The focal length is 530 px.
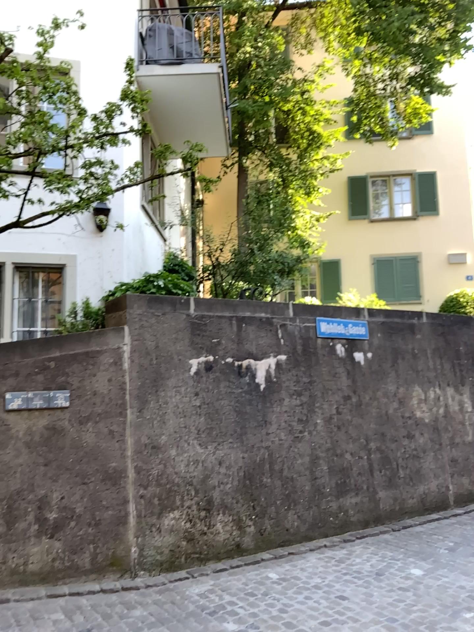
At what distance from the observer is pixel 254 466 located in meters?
4.70

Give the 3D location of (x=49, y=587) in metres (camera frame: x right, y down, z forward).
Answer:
(-1.25, 1.80, 3.49)

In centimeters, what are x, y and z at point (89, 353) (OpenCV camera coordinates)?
(-112, 29, 399)

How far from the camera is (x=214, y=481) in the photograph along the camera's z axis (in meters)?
4.40

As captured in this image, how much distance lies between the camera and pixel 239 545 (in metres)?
4.43

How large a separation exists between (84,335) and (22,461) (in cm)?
98

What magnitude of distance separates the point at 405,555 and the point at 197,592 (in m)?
1.92

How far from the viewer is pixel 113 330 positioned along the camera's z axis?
4.14m

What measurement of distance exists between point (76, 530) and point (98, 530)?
0.51 ft

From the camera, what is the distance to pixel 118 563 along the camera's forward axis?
3.80 m

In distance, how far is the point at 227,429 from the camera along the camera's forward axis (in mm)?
4590

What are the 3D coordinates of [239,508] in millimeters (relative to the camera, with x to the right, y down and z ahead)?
(13, 1651, 4496)

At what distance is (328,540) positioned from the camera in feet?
15.8

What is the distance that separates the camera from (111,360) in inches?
160

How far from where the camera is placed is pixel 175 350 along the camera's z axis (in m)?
4.41

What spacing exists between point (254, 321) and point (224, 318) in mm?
310
